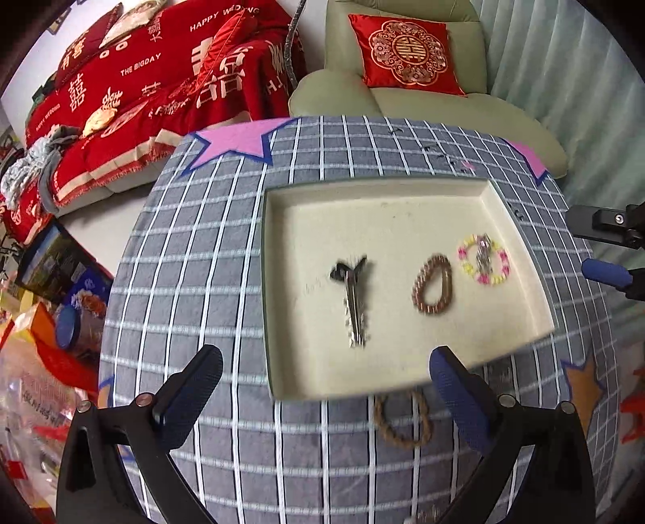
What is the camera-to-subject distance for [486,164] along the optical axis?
330 mm

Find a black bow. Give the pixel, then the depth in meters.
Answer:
[352,298], 0.212 meters

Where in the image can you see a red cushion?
[407, 53]

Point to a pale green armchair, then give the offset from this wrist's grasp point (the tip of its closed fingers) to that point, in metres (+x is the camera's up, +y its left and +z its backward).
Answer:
(423, 105), offset (0.587, -0.319, -0.492)

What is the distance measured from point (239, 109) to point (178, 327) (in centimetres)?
76.1

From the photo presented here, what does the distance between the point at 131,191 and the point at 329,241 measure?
1.422 m

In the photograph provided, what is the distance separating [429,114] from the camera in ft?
1.953

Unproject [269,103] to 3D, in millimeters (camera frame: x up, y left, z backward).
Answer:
(553, 180, -647)

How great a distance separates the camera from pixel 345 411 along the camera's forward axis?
0.610 ft

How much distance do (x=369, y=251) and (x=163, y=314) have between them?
0.752ft

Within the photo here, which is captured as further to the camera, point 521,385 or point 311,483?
point 521,385

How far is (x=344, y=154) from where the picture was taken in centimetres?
32.5

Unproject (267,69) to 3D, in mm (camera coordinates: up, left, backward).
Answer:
(639, 178, -557)

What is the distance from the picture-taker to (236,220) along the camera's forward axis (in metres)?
0.276

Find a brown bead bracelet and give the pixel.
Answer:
(432, 290)

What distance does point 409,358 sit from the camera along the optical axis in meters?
0.202

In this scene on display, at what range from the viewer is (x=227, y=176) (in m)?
0.312

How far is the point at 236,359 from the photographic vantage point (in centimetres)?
20.6

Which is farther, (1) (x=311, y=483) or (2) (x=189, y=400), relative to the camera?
(1) (x=311, y=483)

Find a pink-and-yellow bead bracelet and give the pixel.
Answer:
(504, 258)

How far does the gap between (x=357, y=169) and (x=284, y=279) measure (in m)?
0.181

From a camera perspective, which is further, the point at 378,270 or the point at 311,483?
the point at 378,270

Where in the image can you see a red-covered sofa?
(133, 100)
